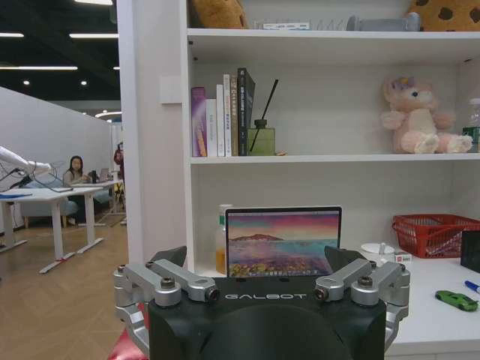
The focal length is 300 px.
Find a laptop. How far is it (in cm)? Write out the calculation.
Pixel: (272, 241)
Edges: (226, 242), (339, 240)
Span in pixels = √((339 − 226)² + (242 − 240)²) = 113 px
Physical span ≈ 29.3 cm
Distance = focal length × physical span / span in pixels = 300 × 29.3 / 113 = 77.8 cm
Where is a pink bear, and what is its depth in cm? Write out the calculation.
Pixel: (414, 118)
Edges: (381, 115), (453, 115)
Span in pixels = 453 − 381 = 72 px
Physical span ≈ 24.3 cm
Distance = focal length × physical span / span in pixels = 300 × 24.3 / 72 = 101.2 cm
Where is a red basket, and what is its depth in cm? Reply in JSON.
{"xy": [425, 235], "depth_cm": 94.4}
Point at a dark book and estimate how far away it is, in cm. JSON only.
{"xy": [245, 82], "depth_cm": 86.3}
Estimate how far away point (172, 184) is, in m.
1.07
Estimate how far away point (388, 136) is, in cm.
109.0
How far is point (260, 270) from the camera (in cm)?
77.3
